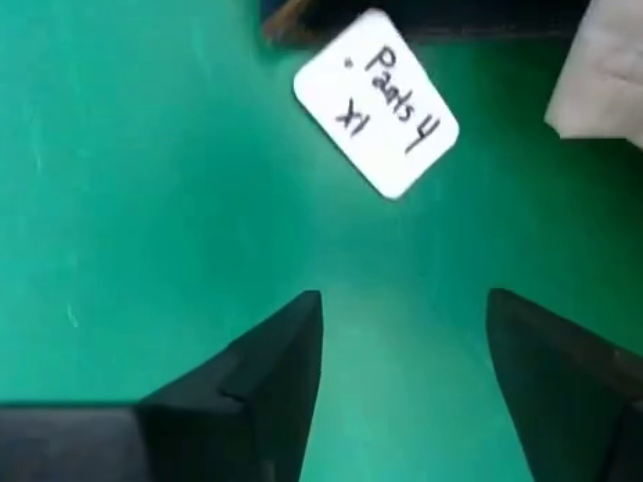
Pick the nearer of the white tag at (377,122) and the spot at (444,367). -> the white tag at (377,122)
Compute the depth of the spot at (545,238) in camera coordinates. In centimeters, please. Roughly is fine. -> 17 centimeters
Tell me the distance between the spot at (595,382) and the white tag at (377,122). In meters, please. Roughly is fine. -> 0.11 meters
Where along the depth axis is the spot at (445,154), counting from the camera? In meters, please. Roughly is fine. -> 0.16 meters
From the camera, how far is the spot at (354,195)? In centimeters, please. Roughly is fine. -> 15 centimeters
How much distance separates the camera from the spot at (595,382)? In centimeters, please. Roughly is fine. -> 6 centimeters
